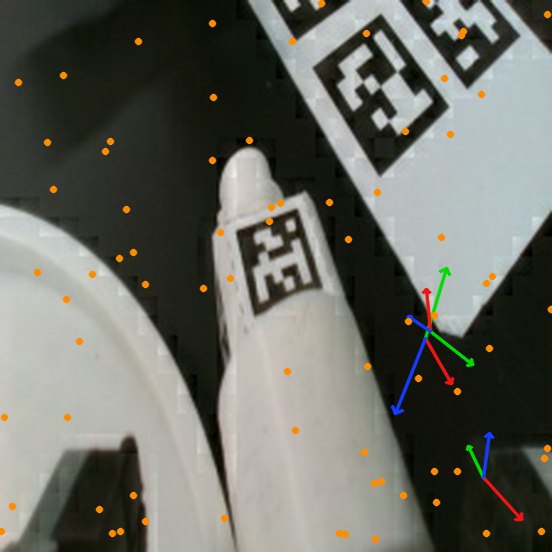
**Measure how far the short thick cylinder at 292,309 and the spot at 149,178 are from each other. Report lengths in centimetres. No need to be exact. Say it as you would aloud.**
nine centimetres

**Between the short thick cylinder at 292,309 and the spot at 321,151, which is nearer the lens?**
the short thick cylinder at 292,309

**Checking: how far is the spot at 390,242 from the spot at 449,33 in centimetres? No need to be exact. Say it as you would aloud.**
nine centimetres

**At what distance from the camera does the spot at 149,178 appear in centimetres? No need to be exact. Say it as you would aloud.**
sixteen centimetres

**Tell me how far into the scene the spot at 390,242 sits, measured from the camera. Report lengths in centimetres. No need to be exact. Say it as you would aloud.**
sixteen centimetres

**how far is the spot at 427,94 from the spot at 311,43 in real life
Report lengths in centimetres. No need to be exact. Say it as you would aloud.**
six centimetres

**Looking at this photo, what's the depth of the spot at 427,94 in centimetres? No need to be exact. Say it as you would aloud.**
nineteen centimetres

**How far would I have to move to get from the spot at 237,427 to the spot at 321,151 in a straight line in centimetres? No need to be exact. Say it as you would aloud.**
ten centimetres

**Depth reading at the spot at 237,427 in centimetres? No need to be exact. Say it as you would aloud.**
ten centimetres

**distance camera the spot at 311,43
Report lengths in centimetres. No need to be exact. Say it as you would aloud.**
twenty centimetres

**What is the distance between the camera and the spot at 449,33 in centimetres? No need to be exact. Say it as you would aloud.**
twenty-one centimetres

